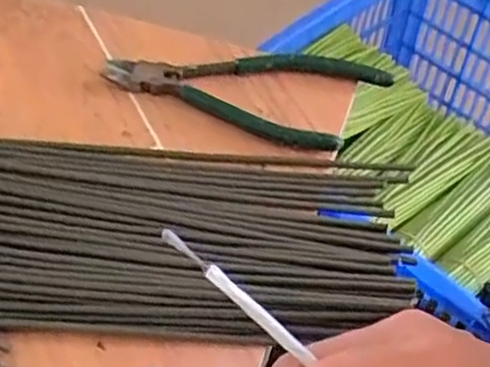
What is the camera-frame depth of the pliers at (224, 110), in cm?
43.4
